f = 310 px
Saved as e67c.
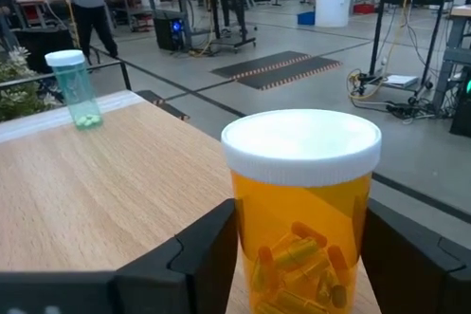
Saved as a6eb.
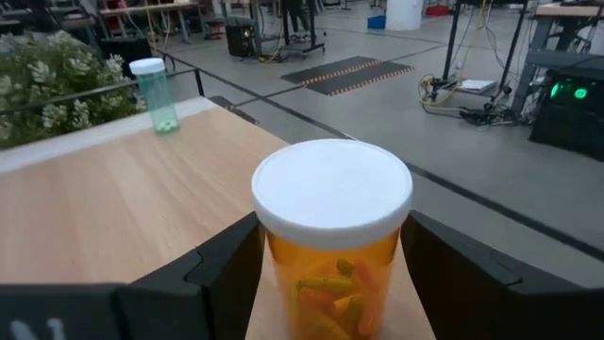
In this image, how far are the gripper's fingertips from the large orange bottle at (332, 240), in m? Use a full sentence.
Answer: Measured from the fingertips, the large orange bottle at (332, 240) is 0.029 m away.
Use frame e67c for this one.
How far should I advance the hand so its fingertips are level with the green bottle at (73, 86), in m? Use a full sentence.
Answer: Along where the gripper points, the separation between its tips and the green bottle at (73, 86) is 0.164 m.
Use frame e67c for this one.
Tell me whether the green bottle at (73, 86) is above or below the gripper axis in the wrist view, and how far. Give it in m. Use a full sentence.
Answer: In the wrist camera image, the vertical offset of the green bottle at (73, 86) from the gripper's pointing line is 0.025 m up.
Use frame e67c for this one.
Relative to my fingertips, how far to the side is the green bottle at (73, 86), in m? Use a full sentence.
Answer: I need to move sideways to line up with the green bottle at (73, 86), and the move is 0.175 m to the left.
